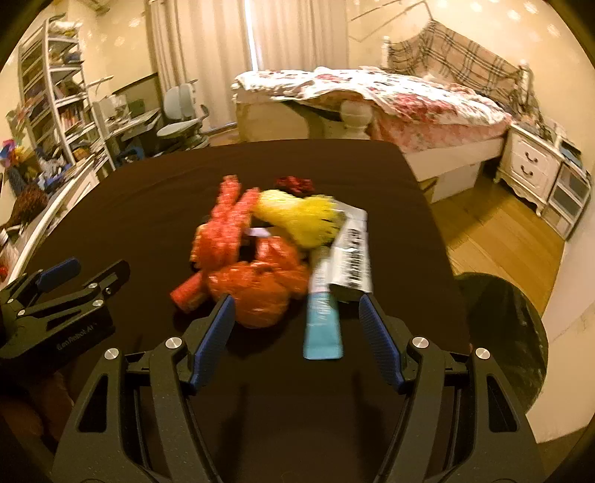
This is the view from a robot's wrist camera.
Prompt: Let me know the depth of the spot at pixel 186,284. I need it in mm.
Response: It's roughly 164 millimeters from the lens.

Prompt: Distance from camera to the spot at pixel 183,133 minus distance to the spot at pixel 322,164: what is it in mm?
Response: About 1497 millimeters.

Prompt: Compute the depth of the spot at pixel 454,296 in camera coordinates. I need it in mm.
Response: Its depth is about 152 millimeters.

